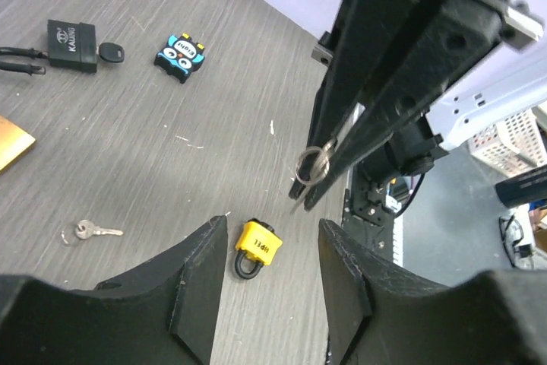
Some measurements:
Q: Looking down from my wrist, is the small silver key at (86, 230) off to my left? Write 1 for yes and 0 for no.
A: 1
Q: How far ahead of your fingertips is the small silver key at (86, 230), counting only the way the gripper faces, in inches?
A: 3.7 in
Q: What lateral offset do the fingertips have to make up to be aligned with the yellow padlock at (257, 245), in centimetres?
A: Left: 1.9 cm
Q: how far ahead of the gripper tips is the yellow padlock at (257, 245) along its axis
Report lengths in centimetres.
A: 11.3 cm
